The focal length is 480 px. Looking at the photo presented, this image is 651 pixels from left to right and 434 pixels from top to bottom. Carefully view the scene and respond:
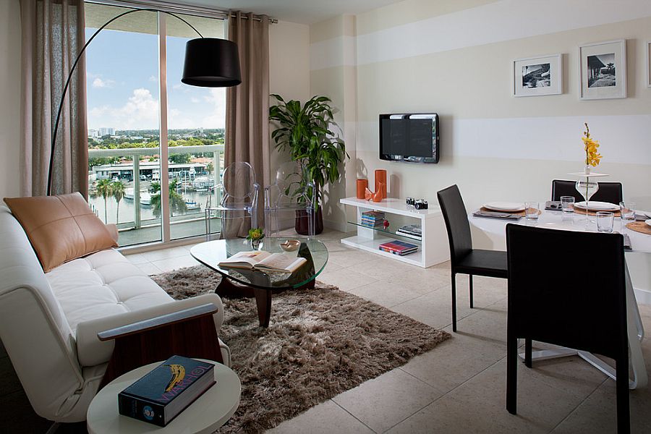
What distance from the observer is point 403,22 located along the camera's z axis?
195 inches

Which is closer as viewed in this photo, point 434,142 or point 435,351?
point 435,351

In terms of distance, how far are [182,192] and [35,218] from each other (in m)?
2.29

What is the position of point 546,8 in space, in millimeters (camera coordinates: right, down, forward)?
(1721, -1626, 3713)

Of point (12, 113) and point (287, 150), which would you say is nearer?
point (12, 113)

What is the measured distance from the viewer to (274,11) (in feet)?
17.4

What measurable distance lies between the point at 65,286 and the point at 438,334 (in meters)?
2.15

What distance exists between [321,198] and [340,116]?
3.40 feet

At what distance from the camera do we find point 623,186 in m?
3.41

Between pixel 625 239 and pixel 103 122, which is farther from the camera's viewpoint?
pixel 103 122

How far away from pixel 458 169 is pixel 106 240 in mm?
3114

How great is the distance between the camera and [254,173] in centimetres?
546

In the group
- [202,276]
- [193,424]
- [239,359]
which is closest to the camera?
[193,424]

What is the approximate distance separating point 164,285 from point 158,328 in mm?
2164

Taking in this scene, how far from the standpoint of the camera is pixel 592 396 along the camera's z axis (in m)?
2.22

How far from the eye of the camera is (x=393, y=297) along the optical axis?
3.55 meters

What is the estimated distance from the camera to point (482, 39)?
422cm

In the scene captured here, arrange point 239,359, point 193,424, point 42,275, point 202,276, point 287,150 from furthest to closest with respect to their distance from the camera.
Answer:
point 287,150 > point 202,276 > point 239,359 > point 42,275 > point 193,424

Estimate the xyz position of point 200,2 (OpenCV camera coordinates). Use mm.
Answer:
(-1276, -2194, 4875)

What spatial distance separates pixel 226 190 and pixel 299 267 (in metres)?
2.71

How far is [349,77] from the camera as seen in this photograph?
555cm

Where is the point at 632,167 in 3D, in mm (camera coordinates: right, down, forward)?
(2154, -348, 3344)

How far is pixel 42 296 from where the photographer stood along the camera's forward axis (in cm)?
161
